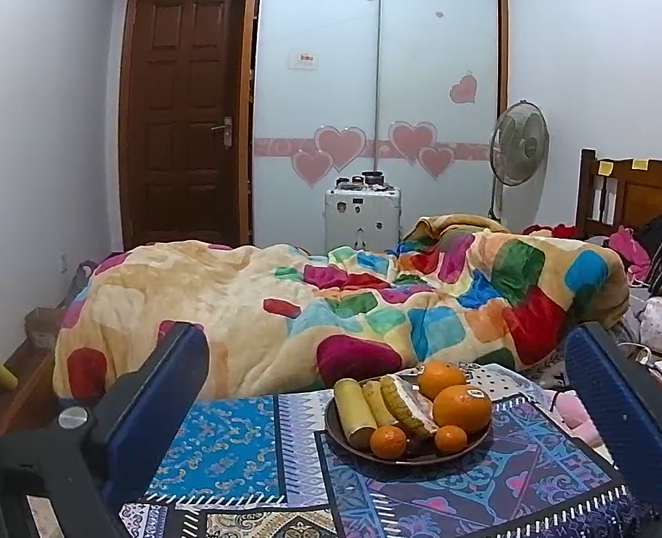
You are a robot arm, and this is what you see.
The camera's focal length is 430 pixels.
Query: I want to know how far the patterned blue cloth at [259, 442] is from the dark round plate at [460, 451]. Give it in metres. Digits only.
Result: 0.226
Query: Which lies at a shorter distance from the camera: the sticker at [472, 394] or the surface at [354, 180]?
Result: sticker at [472, 394]
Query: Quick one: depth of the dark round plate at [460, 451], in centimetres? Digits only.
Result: 41.4
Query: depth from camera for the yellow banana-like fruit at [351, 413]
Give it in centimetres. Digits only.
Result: 46.2
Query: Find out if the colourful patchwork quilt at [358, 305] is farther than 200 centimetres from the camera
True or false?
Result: False.
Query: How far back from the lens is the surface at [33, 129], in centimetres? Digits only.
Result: 158.1
